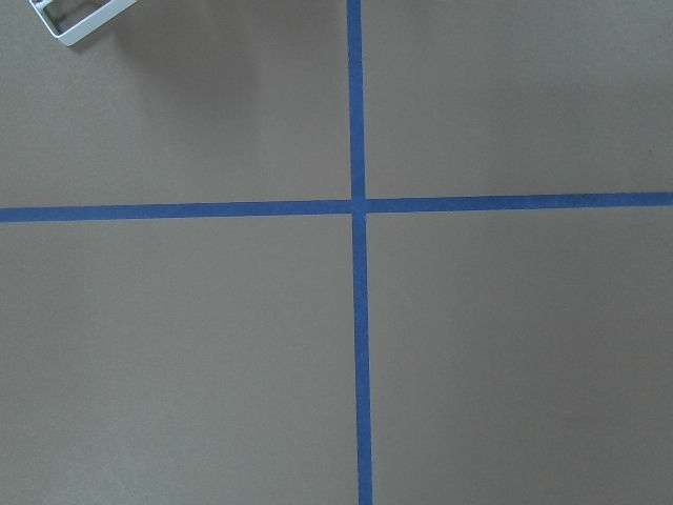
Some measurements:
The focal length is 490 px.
Could you estimate how far the spot at pixel <291, 117> is from the camera?
A: 34.7 cm B: 112.3 cm C: 62.5 cm D: 202.1 cm
Answer: A
Give me the depth of the spot at pixel <546, 479>.
A: 17.8 cm B: 34.4 cm
Answer: B
Report the depth value at the spot at pixel <652, 356>.
A: 18.0 cm B: 123.0 cm C: 34.2 cm D: 64.8 cm
Answer: C
How much distance lies between the spot at pixel <158, 305> and the spot at pixel <111, 46>, point to point?
A: 11.6 cm B: 7.2 cm C: 30.5 cm D: 18.9 cm
Answer: D
how far away is the spot at pixel <476, 463> from the camera in this shot
A: 34.6 cm B: 22.6 cm
Answer: A
Depth reading at the spot at pixel <554, 128>?
A: 7.7 cm B: 34.3 cm C: 16.2 cm D: 72.6 cm
Answer: B
Determine the distance from the spot at pixel <546, 479> to the spot at pixel <554, 128>.
A: 24.7 cm B: 14.1 cm
Answer: A
What's the range from the camera to the spot at pixel <158, 305>?
A: 20.6 cm B: 100.8 cm C: 59.4 cm D: 35.0 cm
Answer: D
